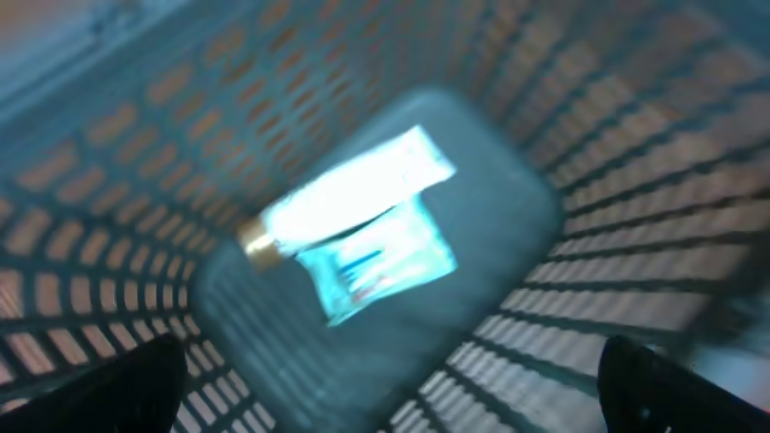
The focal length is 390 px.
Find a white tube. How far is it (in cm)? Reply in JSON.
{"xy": [404, 166], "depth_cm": 40.3}
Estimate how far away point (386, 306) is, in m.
0.388
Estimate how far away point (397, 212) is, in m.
0.387
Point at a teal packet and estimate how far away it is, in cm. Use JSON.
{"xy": [394, 256], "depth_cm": 37.7}
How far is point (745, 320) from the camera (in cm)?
16.4
